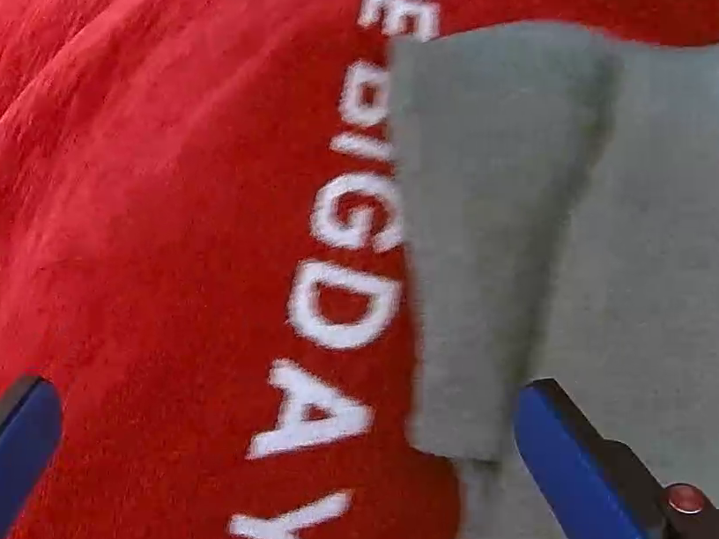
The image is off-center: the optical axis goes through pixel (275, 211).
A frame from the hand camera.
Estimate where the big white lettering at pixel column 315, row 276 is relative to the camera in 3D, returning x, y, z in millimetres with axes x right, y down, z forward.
[11, 18, 185]
